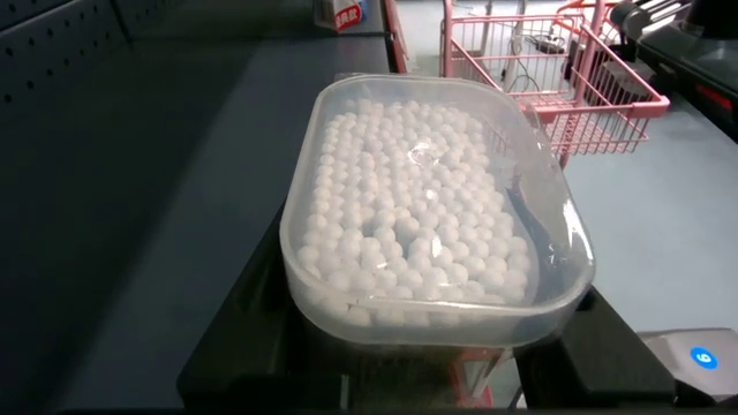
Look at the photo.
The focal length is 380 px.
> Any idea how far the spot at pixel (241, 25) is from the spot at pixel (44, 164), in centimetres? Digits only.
28.4
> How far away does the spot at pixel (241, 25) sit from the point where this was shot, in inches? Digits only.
17.3
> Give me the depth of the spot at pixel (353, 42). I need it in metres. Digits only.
0.408
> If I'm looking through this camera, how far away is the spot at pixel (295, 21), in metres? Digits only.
0.451
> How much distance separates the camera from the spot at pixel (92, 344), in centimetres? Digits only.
14.8
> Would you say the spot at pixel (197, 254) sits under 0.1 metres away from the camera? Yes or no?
no
